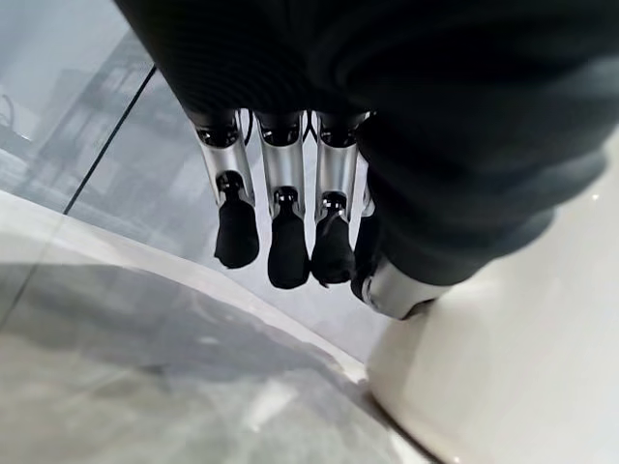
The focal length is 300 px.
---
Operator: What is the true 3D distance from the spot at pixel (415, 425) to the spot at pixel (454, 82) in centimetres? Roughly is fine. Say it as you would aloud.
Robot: thirteen centimetres
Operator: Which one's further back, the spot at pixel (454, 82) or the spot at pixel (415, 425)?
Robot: the spot at pixel (415, 425)
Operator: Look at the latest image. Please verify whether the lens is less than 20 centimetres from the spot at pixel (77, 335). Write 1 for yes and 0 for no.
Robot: 1
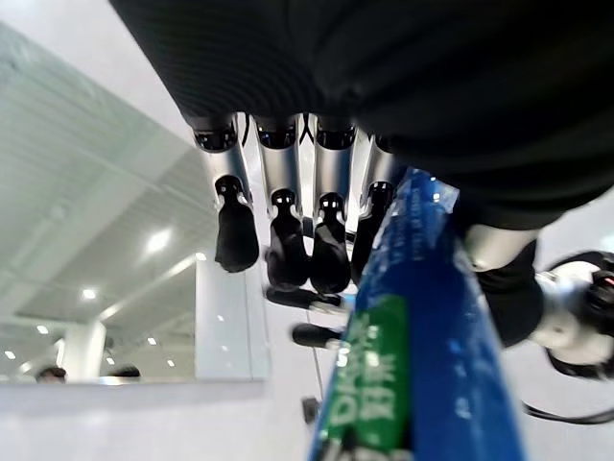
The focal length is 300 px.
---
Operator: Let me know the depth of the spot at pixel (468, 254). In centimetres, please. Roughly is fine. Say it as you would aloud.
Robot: ten centimetres
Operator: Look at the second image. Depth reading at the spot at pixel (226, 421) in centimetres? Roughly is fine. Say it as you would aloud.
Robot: forty-nine centimetres
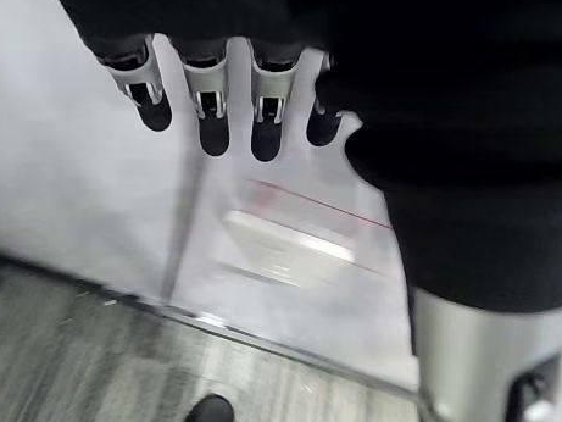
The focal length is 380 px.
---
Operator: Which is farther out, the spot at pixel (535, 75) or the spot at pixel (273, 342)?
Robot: the spot at pixel (273, 342)
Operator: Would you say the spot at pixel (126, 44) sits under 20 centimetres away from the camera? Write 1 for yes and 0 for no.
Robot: 1
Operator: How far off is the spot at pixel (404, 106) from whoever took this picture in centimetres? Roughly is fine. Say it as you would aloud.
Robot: six centimetres
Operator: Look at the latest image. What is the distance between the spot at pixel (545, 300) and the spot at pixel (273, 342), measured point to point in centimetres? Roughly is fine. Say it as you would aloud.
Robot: fifty-three centimetres
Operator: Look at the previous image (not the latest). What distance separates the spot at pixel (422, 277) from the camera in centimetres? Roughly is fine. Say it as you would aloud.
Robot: eight centimetres
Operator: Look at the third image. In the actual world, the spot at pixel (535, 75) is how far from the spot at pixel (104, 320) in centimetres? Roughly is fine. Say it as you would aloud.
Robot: sixty-two centimetres
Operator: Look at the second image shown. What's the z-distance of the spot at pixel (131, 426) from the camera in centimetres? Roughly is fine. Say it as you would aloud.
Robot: thirty-nine centimetres
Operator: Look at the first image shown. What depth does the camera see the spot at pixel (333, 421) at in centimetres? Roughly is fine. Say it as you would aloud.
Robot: eleven centimetres
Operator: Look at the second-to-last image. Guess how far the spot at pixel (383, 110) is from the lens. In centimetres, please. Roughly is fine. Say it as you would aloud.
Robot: six centimetres
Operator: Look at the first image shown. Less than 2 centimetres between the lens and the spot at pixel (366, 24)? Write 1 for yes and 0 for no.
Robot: 0
